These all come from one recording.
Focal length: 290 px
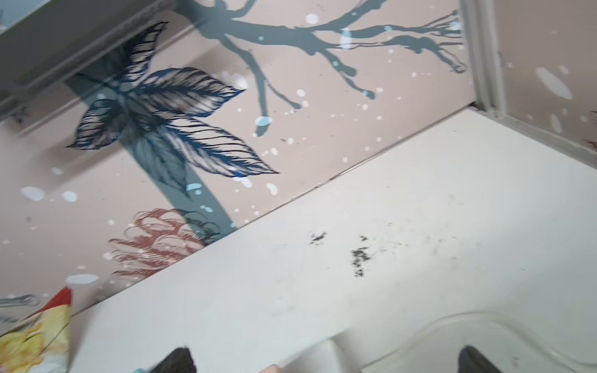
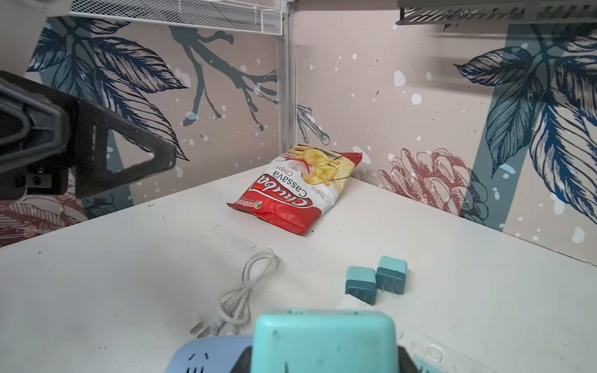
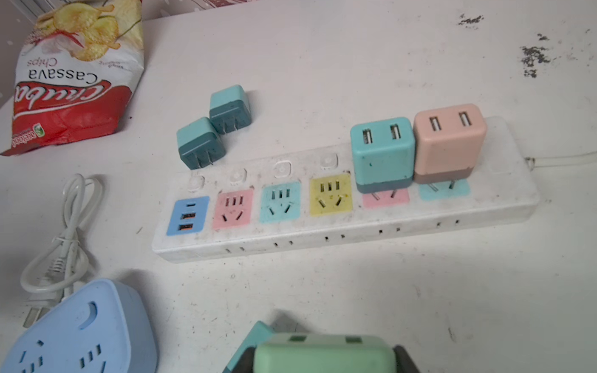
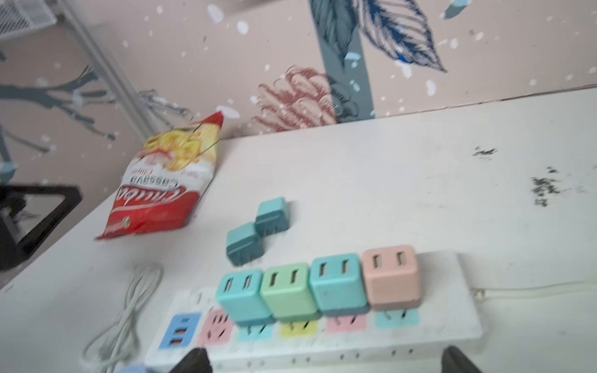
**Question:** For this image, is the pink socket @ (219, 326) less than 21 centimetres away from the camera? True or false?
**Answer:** false

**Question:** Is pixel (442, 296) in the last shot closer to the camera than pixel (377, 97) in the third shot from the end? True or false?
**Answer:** true

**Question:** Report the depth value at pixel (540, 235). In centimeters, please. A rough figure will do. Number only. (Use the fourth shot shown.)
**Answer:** 26

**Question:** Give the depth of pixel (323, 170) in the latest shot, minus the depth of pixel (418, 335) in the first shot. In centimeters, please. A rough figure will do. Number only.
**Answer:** 22

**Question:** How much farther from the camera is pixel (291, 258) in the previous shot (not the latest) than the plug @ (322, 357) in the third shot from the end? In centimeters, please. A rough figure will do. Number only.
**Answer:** 17

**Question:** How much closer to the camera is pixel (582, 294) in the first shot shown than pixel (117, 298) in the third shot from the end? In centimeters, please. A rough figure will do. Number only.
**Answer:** 18

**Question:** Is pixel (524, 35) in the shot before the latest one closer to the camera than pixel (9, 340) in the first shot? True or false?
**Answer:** true

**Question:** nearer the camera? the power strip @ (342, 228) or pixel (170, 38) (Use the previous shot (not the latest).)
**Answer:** power strip @ (342, 228)

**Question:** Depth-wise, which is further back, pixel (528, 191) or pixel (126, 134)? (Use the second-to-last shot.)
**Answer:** pixel (126, 134)

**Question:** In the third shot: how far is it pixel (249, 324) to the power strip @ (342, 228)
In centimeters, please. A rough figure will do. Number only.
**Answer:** 10

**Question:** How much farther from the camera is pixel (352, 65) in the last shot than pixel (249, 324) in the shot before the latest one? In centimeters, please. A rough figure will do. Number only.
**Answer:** 34

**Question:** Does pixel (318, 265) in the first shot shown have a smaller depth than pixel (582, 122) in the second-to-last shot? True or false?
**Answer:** false

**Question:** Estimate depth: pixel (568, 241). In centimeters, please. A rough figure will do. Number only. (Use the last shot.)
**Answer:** 24

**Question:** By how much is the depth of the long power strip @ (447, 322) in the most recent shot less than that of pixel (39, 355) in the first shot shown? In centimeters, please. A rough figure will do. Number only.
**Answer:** 31

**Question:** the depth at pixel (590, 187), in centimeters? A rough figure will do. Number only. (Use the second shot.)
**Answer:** 45

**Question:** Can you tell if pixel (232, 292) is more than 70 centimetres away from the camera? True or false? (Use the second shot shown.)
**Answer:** false

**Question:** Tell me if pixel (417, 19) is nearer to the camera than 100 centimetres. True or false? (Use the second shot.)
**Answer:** true

